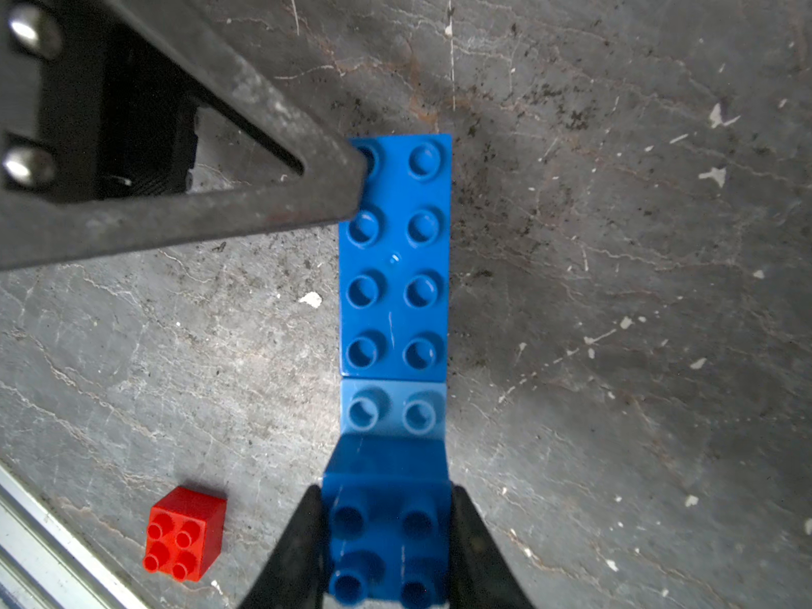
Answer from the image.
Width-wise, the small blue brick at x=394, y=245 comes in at 30 millimeters.
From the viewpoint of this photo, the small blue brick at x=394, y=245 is 95 millimeters away.
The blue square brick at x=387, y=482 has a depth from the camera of 83 millimeters.
